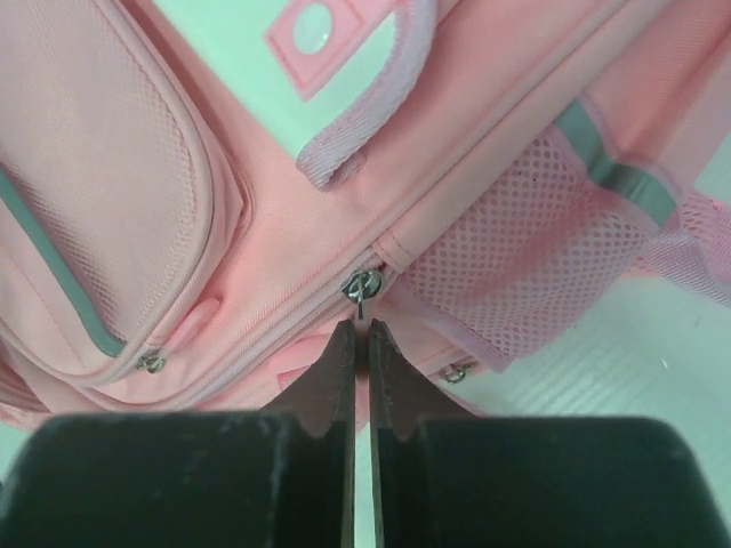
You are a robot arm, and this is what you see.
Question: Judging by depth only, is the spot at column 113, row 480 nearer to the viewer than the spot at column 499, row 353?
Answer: yes

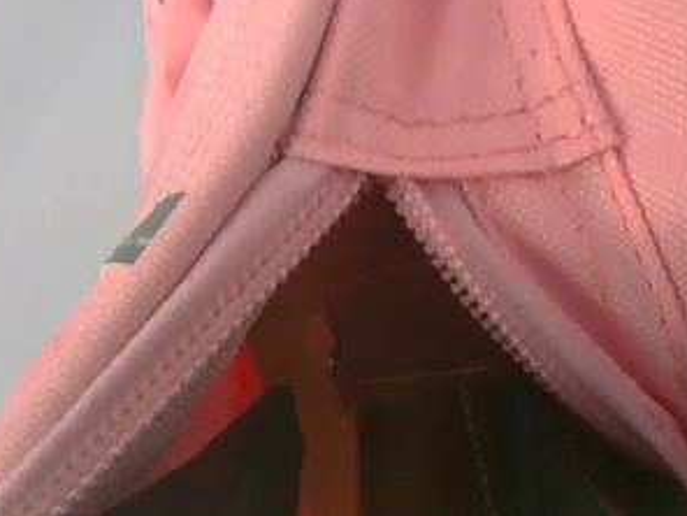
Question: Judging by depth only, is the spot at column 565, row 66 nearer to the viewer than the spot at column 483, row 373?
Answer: yes

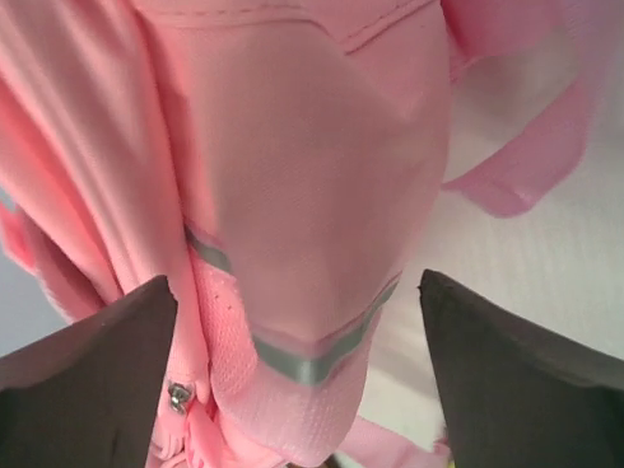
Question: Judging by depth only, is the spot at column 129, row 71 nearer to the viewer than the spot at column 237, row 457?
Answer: yes

